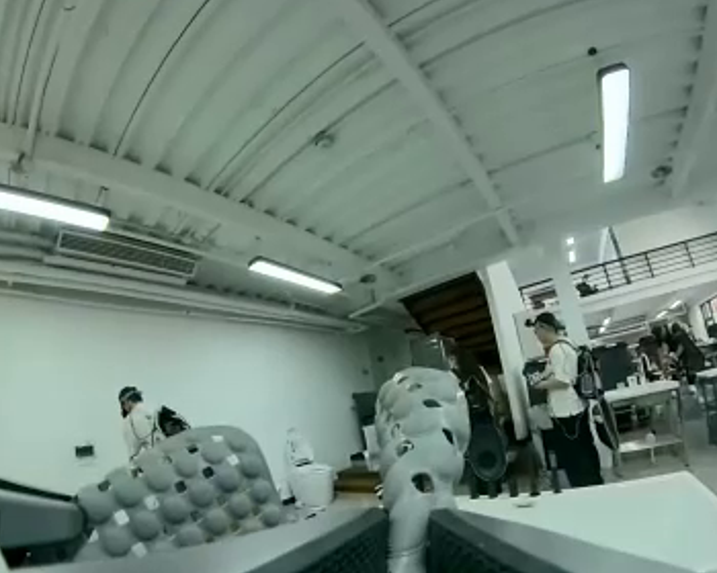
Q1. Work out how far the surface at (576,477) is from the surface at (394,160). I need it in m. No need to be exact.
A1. 2.9

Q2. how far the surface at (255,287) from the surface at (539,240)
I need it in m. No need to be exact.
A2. 3.6

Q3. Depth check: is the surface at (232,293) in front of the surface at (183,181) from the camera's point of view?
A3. No

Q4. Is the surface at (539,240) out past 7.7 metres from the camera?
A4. No

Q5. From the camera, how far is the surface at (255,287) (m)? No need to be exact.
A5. 4.1

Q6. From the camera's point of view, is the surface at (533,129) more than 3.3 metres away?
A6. No

